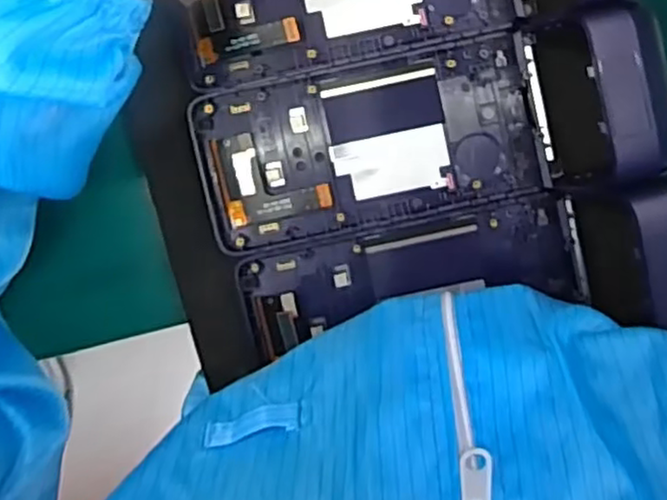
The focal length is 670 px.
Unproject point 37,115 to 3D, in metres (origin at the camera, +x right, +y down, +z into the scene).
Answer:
(-0.107, -0.053, 0.264)

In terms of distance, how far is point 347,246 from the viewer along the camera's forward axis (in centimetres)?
34.0

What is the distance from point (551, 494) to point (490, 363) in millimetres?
55

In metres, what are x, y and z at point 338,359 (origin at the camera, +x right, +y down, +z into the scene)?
(0.005, 0.044, 0.305)

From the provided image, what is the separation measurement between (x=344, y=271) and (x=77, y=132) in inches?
5.39

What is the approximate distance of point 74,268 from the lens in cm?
38.3

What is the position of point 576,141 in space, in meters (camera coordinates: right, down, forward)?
(0.123, -0.055, 0.317)

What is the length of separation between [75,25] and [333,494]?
0.615ft

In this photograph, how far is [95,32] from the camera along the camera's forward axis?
0.25 m

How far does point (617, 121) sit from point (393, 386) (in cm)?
14.4

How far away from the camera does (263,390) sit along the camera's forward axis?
1.027 feet

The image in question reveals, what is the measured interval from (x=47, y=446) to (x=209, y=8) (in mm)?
206

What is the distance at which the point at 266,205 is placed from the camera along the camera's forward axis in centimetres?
33.8

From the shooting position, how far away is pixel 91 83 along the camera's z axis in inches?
9.56

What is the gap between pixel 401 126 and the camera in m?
0.33

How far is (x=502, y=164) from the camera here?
0.32 m

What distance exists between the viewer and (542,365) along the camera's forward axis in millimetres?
257
